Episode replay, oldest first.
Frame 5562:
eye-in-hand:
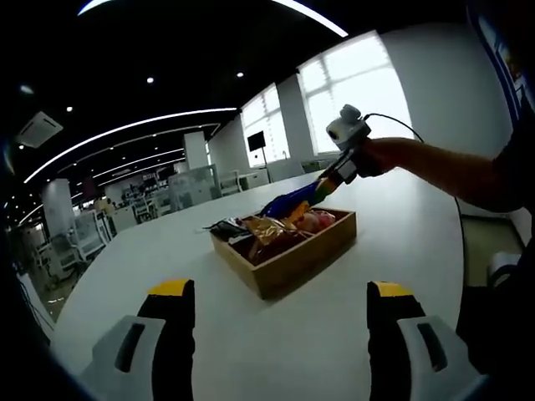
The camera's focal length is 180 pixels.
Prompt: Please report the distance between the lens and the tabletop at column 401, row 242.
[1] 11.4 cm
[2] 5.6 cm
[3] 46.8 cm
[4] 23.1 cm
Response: 4

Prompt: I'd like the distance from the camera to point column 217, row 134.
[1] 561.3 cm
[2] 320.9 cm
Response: 1

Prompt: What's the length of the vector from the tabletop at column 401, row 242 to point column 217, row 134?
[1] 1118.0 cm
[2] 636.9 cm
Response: 2

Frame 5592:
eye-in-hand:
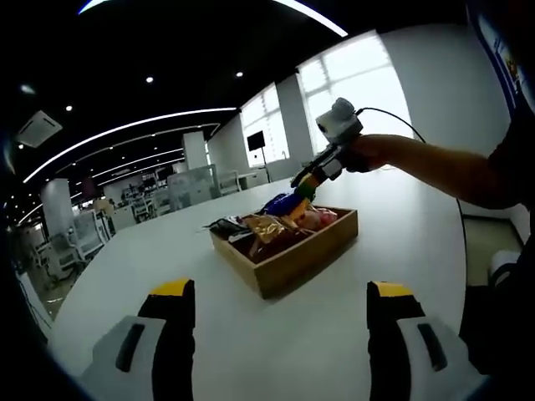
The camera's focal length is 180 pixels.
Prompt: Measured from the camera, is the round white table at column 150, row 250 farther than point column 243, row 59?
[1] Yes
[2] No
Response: 2

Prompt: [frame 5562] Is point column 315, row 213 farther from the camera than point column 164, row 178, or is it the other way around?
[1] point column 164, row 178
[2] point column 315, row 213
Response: 1

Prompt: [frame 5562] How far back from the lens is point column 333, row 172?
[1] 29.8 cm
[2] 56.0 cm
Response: 1

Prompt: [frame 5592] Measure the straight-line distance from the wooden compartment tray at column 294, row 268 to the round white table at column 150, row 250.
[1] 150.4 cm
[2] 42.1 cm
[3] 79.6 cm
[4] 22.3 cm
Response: 2

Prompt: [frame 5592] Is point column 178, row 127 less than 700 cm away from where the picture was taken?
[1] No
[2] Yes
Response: 2

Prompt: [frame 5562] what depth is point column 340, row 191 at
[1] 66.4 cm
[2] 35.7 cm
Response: 1

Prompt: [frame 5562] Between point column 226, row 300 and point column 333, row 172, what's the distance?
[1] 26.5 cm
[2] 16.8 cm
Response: 1

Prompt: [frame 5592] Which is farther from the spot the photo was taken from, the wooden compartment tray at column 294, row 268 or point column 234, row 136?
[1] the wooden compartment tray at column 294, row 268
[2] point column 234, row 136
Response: 2

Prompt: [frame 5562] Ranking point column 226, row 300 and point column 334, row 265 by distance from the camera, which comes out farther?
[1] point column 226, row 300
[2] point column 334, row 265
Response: 2

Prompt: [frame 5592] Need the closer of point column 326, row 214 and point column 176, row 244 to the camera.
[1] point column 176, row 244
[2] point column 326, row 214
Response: 2

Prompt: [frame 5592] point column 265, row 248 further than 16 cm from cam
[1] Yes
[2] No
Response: 1

